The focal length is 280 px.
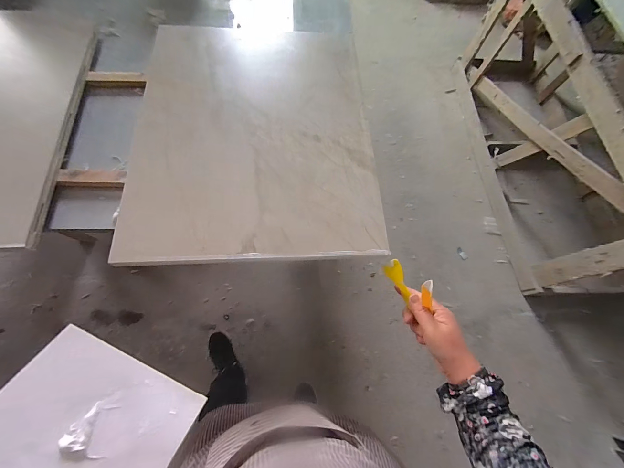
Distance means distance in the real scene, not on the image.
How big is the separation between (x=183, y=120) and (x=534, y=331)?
63.53 inches

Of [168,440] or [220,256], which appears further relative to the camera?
[220,256]

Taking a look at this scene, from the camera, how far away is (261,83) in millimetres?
559

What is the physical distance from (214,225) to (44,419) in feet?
0.93

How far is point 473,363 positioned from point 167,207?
510 mm

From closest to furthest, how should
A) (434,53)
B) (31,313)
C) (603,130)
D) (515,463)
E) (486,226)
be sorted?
(515,463)
(603,130)
(31,313)
(486,226)
(434,53)

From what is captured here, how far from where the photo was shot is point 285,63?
588mm

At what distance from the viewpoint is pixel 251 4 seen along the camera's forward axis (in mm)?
697

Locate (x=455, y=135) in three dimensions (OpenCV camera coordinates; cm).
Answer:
(85.3, -58.5, 166.6)

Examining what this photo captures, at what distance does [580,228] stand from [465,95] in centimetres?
94.7

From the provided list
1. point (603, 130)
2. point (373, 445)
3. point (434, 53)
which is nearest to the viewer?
point (373, 445)

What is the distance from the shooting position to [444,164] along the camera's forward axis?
5.542 feet

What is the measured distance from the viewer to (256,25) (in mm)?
657

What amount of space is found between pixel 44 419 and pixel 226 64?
0.61 metres

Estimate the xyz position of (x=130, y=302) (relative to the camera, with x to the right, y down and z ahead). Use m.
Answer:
(-0.789, 0.295, 1.207)

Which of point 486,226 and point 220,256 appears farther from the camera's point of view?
point 486,226

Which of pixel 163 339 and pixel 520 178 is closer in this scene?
pixel 163 339

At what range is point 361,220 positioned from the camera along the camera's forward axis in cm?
47.5

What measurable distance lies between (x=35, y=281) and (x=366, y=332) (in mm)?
1419

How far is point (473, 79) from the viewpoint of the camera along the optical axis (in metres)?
1.63

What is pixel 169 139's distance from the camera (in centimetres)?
50.3

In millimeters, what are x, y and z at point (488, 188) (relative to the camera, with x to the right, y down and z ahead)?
(947, -245, 1503)

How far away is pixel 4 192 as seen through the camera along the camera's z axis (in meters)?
0.57
